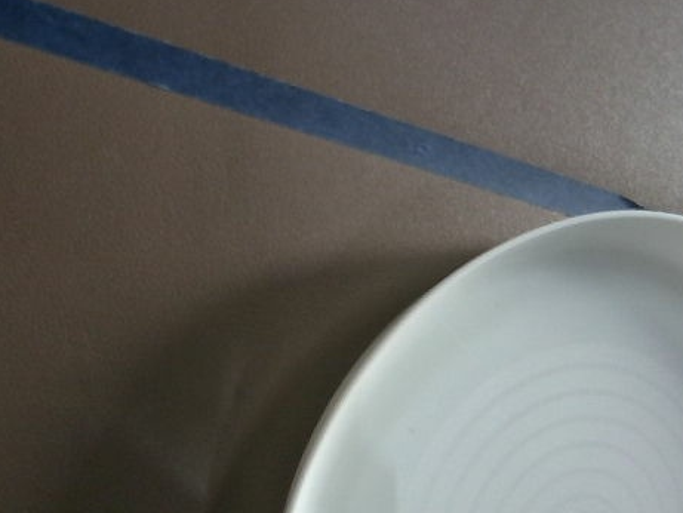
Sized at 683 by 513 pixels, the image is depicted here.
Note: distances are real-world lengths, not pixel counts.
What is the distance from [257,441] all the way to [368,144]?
7.4 cm

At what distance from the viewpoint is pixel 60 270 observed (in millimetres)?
143

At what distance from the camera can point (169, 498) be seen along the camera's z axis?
0.153 meters

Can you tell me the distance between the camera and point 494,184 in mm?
182

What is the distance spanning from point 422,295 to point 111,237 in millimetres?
72

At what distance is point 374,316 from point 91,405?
68 millimetres

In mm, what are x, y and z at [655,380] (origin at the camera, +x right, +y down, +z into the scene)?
(86, 34, 198)

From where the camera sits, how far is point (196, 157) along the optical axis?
0.152 metres

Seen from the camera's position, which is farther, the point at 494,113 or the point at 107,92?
the point at 494,113

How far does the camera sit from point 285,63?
159 millimetres

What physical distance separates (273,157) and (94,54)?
0.044 metres

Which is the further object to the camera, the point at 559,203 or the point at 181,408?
the point at 559,203

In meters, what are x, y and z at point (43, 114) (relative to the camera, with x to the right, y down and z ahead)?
(-0.061, -0.029, 0.140)

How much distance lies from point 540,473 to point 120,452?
0.106 m

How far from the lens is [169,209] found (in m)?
0.150

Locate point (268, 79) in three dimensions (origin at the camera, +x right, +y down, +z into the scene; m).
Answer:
(-0.017, -0.041, 0.158)

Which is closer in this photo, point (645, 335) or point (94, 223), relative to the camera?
point (94, 223)

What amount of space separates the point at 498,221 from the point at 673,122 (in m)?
0.065

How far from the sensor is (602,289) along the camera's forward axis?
0.185 metres

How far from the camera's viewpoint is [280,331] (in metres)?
0.162

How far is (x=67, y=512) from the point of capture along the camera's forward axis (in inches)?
5.71
